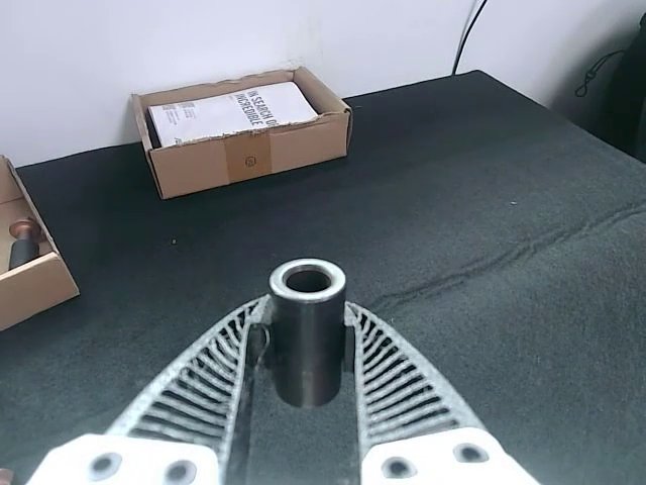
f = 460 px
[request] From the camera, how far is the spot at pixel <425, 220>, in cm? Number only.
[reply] 39.3
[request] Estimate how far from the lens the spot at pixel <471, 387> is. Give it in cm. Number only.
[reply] 28.0
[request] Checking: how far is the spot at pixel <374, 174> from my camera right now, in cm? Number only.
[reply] 44.4
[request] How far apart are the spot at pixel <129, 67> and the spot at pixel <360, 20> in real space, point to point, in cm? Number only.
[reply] 26.9
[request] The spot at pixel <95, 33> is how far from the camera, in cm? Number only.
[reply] 42.3
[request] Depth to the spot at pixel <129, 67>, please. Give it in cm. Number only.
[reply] 45.3
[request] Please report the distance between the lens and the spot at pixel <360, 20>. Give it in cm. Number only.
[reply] 54.6
